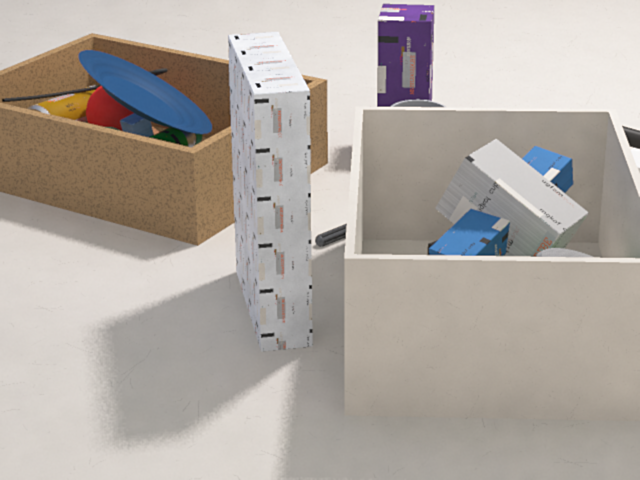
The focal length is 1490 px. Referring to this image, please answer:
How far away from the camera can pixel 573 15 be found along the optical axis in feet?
8.613

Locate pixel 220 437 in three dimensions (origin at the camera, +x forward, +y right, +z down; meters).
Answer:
(1.411, -0.094, 0.187)

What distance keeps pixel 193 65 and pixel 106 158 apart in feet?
0.977

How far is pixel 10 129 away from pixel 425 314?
2.387 ft

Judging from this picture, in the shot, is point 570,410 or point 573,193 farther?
point 573,193

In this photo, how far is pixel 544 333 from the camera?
1.395 metres

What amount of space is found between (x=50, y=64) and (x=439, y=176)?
2.072 feet

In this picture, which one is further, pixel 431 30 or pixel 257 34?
pixel 431 30

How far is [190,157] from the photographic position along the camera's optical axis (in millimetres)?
1742

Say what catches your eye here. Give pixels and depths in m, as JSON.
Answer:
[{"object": "cube", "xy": [137, 125], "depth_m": 1.887}, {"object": "plate", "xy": [144, 93], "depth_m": 1.956}]

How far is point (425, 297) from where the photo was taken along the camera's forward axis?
1384mm

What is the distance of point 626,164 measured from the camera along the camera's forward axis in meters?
1.578

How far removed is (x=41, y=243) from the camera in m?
1.799

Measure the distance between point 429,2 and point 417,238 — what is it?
1012mm

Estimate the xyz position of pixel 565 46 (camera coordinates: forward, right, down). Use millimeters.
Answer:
(2468, 407, -321)

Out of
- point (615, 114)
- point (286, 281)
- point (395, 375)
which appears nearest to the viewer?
point (395, 375)

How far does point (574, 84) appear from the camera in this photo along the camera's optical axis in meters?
2.299

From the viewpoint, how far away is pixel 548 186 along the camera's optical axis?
1.546 meters
